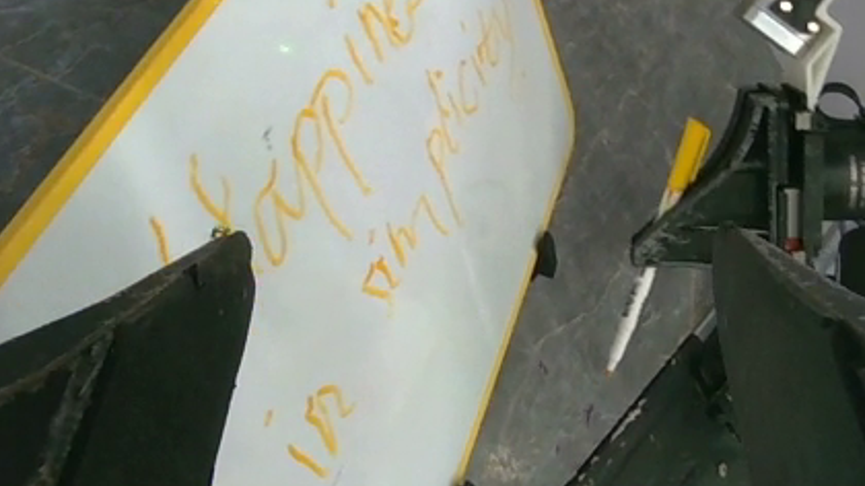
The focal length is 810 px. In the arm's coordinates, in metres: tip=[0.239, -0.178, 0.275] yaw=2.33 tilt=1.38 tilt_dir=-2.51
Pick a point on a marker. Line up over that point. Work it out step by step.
Marker: at (695, 139)
Where the gripper would land: (125, 420)
Error right in the picture ≈ 0.260 m
Error up in the picture ≈ 0.165 m
Picture right, in the arm's axes = (cos(yaw), sin(yaw)) = (cos(2.33), sin(2.33)) = (-0.688, 0.725)
Picture up, in the arm's axes = (-sin(yaw), cos(yaw)) = (-0.725, -0.688)
Move = error right × picture right + error up × picture up = 0.260 × (-0.688, 0.725) + 0.165 × (-0.725, -0.688) = (-0.299, 0.075) m
New position = tip + move = (0.239, -0.178) + (-0.299, 0.075) = (-0.060, -0.103) m
Length of the move = √((-0.299)² + 0.075²) = 0.308 m
Lined up before the move (within 0.02 m)? 0.308 ≥ 0.02, so no
